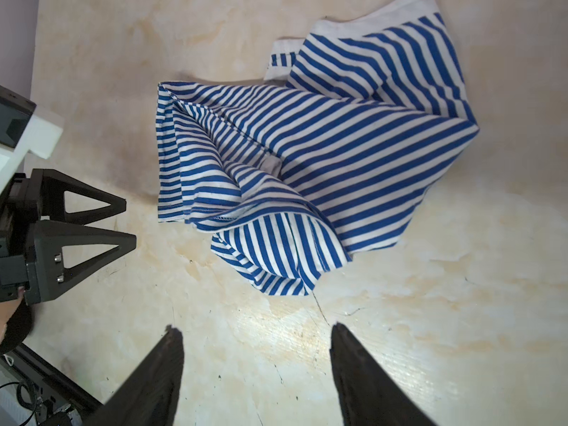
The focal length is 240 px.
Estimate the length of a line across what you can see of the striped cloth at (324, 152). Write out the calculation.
True span ≈ 31.9 cm
Opposite edges: (159, 218), (465, 97)
Apparent span = √((465 − 159)² + (218 − 97)²) = 329 px
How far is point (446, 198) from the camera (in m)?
0.187
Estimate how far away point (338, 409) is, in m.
0.216
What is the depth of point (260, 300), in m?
0.251
